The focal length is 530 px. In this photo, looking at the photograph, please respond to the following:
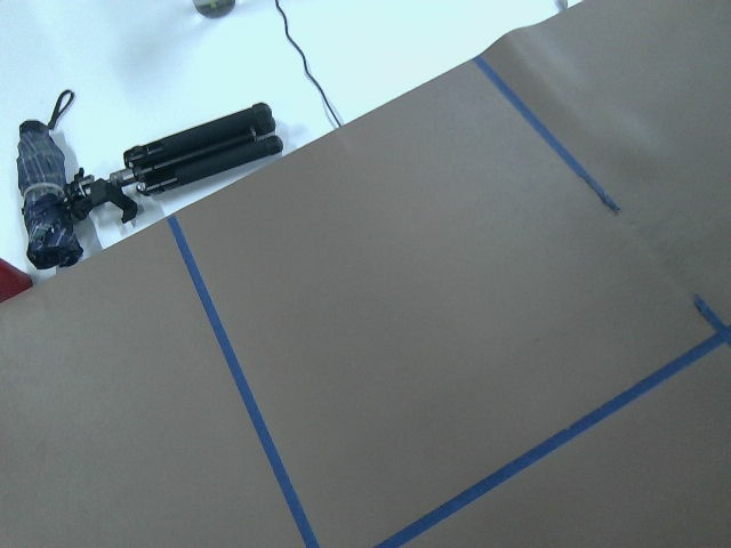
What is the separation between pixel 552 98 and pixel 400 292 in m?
0.284

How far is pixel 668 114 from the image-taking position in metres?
0.565

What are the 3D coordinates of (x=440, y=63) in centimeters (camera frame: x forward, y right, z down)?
(75.4, 10.5, -30.3)

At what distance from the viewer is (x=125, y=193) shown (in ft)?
2.339

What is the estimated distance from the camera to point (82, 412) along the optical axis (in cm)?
50.5

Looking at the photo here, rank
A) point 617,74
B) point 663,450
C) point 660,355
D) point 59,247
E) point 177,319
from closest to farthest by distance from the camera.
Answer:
point 663,450, point 660,355, point 177,319, point 617,74, point 59,247

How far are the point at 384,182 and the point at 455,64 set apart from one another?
0.285 meters

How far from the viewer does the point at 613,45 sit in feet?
1.997

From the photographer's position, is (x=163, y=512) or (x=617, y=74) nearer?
(x=163, y=512)

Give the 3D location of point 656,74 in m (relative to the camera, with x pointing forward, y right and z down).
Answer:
(0.587, 0.321, -0.225)

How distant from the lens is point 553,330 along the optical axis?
48.7 cm

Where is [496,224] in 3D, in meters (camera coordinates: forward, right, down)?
(0.536, 0.131, -0.053)

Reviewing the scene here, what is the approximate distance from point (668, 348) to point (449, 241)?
0.718 ft

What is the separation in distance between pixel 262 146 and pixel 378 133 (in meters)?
0.188

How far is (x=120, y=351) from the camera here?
526 mm

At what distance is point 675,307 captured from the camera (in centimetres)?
48.3

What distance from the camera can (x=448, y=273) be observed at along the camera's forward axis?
1.707 feet

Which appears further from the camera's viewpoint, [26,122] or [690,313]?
[26,122]

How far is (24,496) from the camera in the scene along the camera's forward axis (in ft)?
1.571

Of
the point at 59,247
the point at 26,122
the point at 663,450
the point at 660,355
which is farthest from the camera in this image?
the point at 26,122

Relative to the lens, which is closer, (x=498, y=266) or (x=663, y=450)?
(x=663, y=450)

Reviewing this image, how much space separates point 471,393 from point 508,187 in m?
0.218

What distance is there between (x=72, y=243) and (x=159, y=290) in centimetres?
20.8
